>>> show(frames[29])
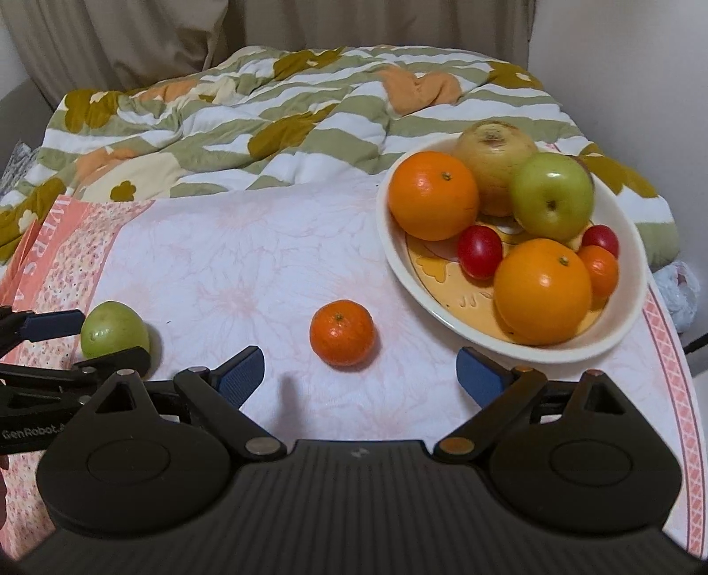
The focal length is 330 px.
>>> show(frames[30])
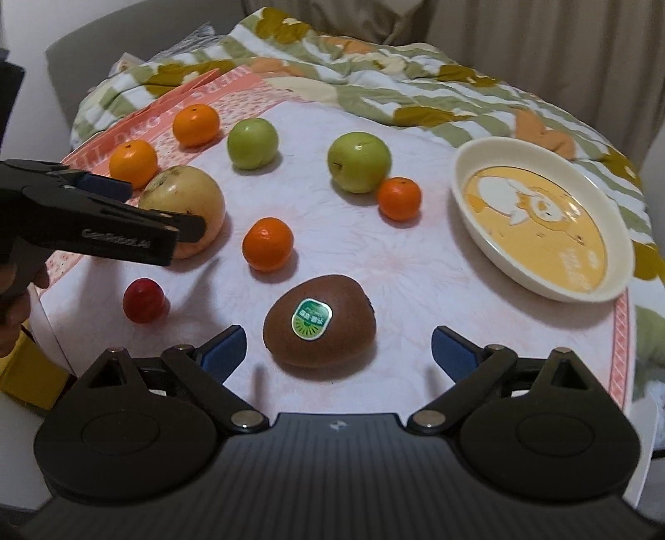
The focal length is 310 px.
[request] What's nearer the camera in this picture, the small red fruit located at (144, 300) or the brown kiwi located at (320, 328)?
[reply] brown kiwi
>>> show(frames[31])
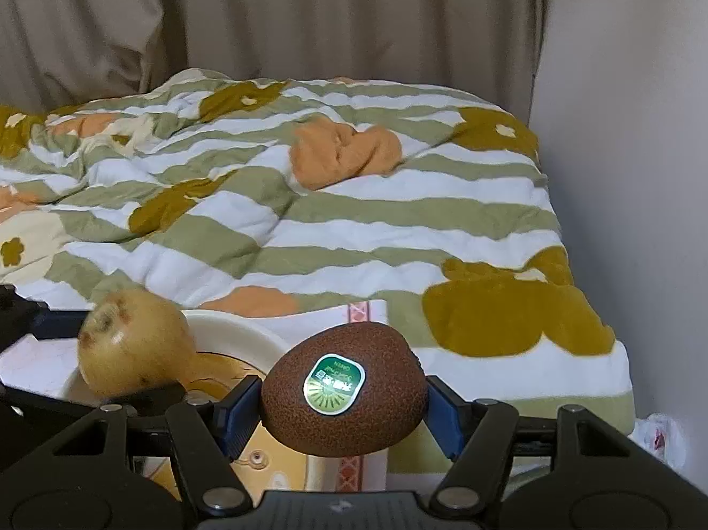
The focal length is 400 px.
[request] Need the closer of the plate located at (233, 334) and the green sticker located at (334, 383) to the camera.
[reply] green sticker
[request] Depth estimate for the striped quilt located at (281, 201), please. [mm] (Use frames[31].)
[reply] 679
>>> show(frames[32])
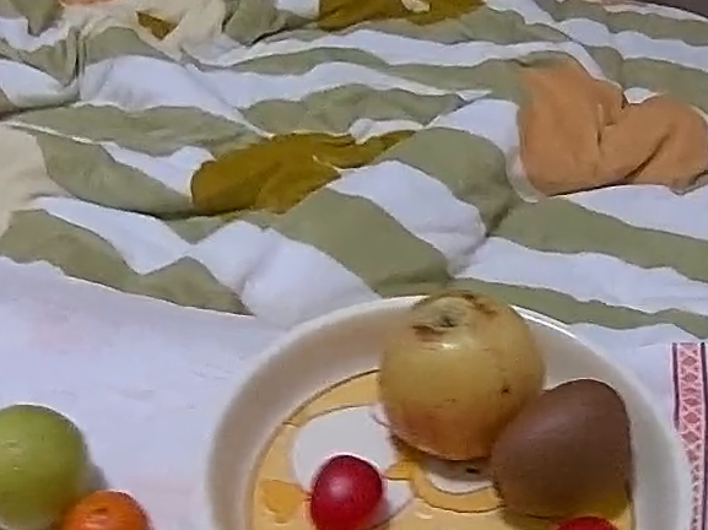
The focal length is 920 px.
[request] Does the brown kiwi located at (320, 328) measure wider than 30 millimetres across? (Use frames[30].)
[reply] Yes.
